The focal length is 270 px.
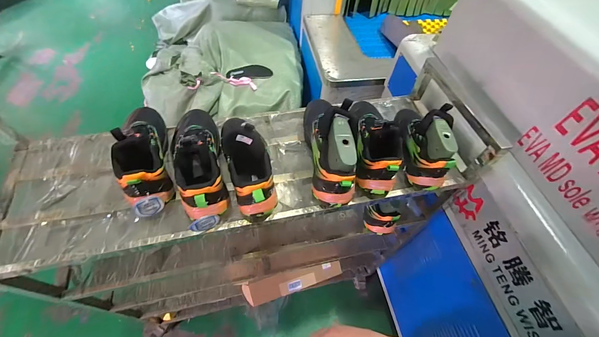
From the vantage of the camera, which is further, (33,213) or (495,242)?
(495,242)

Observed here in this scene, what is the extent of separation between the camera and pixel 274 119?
713mm

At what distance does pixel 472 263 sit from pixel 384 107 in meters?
0.478

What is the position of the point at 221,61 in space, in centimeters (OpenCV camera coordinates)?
(-36.4, -50.4, 128.4)

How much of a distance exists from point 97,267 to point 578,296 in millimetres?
1026

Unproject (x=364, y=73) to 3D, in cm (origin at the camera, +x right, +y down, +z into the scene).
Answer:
(26.6, -38.8, 111.8)

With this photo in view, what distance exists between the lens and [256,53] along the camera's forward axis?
1354 millimetres

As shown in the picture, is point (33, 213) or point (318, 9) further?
point (318, 9)

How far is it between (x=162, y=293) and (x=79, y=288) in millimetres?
252

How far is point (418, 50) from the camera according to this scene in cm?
83.2

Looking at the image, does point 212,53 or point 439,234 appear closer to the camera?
point 439,234

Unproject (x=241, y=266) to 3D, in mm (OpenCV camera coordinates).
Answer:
(-196, 329, 918)

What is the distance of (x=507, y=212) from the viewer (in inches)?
23.35

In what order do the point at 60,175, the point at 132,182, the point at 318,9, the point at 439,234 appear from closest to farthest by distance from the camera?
the point at 132,182, the point at 60,175, the point at 439,234, the point at 318,9

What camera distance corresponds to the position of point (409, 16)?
1.423 m

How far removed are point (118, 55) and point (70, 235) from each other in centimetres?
222.9

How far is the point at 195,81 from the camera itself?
116.9 cm

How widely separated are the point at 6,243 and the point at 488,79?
1058 mm

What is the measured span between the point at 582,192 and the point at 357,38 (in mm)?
1008

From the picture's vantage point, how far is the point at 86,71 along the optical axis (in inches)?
83.19

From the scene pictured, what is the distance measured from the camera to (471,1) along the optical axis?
66.3 cm

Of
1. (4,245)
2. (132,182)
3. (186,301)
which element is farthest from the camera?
(186,301)

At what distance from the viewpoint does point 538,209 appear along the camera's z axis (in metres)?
0.565
